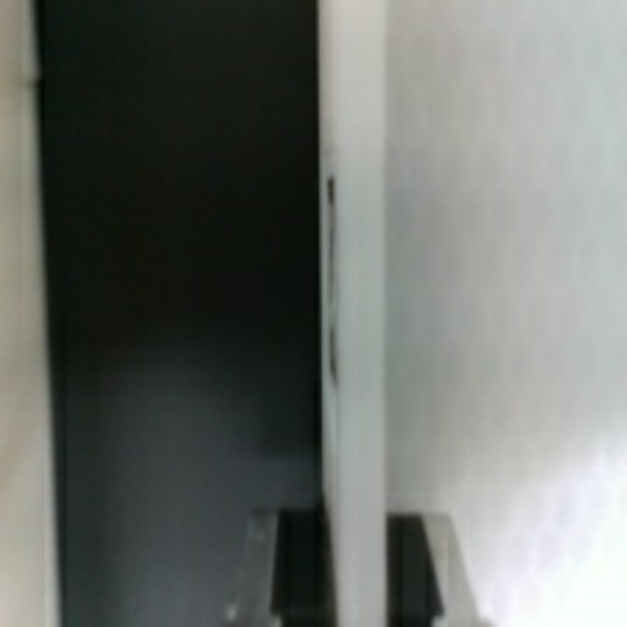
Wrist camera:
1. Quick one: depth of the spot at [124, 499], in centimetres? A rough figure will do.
Roughly 11 centimetres from the viewpoint.
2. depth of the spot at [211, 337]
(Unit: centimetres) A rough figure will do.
Maybe 11 centimetres.
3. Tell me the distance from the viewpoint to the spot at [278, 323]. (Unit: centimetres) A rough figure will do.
I'd say 11 centimetres.
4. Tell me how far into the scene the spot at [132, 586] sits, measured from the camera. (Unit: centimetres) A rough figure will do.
Close to 11 centimetres.
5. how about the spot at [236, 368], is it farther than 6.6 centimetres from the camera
yes
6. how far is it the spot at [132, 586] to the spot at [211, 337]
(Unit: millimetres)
Best guess: 41 millimetres.
